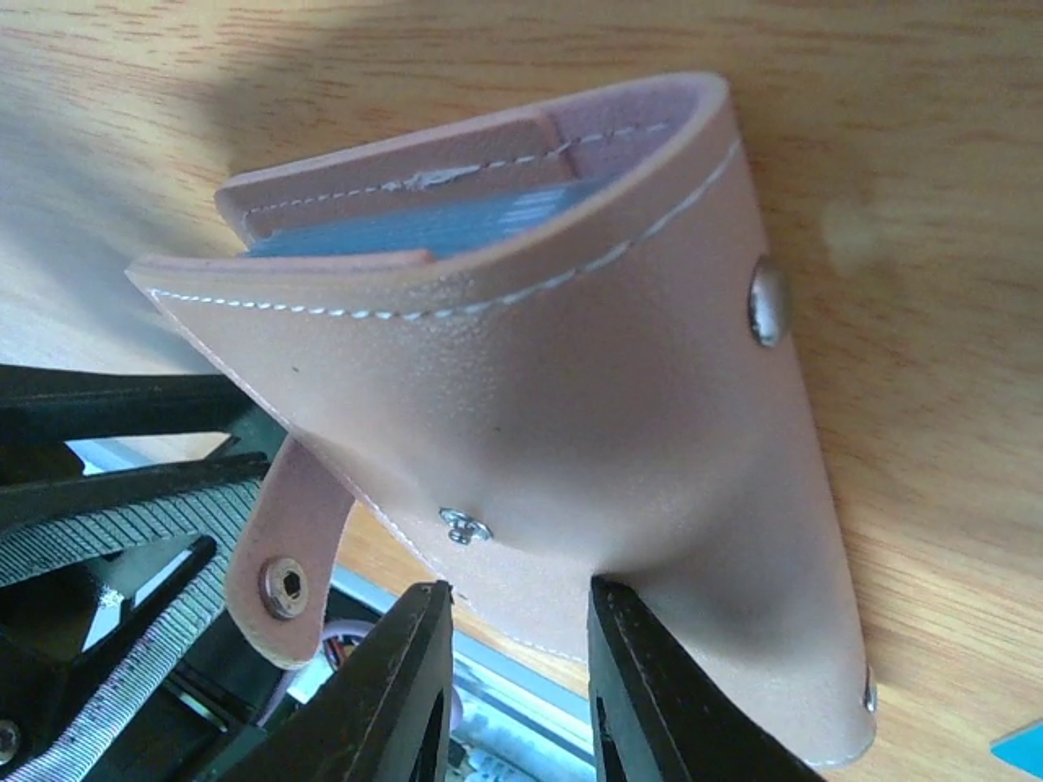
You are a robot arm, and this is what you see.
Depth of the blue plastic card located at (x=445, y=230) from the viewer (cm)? 5.7
